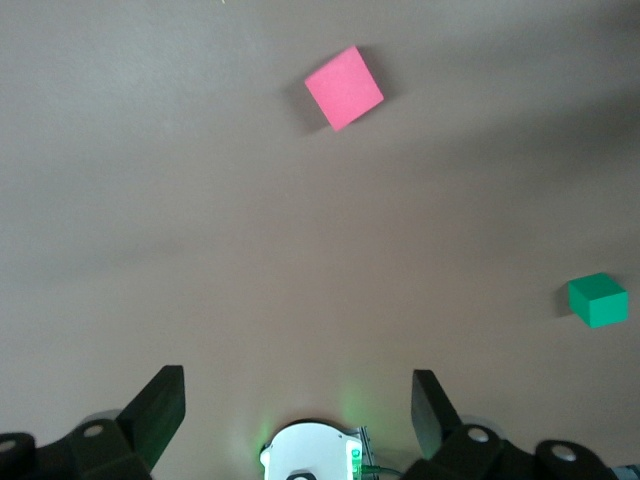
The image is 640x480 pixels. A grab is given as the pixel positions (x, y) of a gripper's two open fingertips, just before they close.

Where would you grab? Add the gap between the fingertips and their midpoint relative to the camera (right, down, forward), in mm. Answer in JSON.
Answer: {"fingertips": [[312, 109], [375, 65]], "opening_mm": 81, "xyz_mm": [22, -168, 416]}

